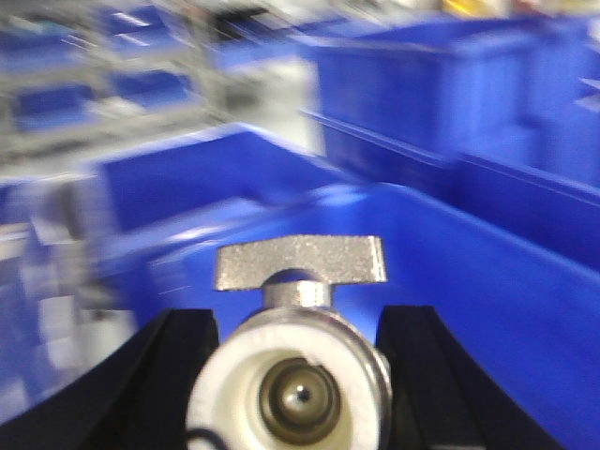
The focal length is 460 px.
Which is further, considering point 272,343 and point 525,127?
point 525,127

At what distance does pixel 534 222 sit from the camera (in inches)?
23.12

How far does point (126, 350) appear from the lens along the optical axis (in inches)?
3.71

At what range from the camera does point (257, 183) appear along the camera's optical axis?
989 mm

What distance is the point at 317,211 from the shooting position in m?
0.592

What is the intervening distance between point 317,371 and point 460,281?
46.2cm

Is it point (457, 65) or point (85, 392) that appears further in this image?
point (457, 65)

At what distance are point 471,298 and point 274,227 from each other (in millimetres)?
239

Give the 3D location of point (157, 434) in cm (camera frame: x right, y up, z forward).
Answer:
(-2.2, -3.8, 7.6)

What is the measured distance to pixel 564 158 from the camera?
0.769 m

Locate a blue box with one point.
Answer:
[487, 281]

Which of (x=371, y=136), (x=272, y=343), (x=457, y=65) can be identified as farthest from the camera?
(x=371, y=136)

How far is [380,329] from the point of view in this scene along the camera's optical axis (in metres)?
0.107

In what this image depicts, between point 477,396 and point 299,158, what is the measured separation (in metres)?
0.765

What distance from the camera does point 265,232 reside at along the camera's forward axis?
0.553 metres

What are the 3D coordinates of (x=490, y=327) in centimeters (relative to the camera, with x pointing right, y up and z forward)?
(21.5, -13.4, 49.3)

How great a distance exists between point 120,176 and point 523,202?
709 mm

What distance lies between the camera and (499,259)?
46.8 centimetres
